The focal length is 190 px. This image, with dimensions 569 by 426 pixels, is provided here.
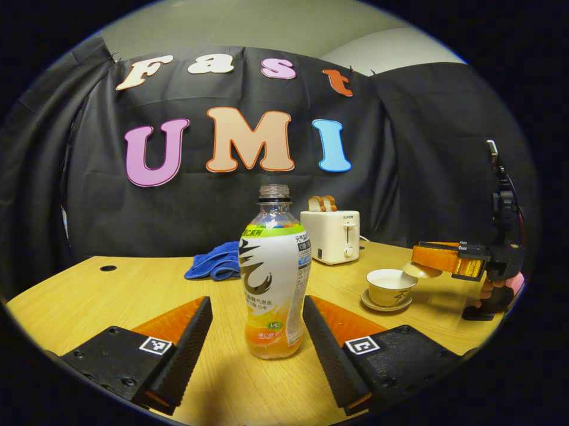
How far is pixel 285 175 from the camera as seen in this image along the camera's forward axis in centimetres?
83.4

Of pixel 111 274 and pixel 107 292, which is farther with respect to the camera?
pixel 111 274

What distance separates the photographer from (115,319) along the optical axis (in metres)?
0.172

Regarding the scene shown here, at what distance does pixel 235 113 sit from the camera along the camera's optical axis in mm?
714

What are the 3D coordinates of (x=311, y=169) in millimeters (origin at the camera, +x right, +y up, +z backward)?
(131, 234, -874)

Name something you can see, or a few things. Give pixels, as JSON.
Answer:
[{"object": "lid", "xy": [418, 271]}, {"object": "water bottle", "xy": [273, 278]}, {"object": "teacup", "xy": [391, 286]}]

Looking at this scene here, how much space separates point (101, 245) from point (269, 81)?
4.122 ft

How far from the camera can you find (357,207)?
3.049 ft

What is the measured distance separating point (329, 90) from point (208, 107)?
0.723 m

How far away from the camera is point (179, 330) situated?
0.078m

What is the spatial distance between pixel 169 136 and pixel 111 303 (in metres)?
0.746

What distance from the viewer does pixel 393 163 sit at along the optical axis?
0.982m

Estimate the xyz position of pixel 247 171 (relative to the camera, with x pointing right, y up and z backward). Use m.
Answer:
(-0.152, 0.200, -0.767)

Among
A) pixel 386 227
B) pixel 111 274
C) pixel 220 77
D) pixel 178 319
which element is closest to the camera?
pixel 178 319

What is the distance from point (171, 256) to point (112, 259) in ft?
0.869

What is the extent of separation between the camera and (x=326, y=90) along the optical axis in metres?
0.898

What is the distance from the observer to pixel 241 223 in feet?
2.540

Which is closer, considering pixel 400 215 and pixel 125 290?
pixel 125 290
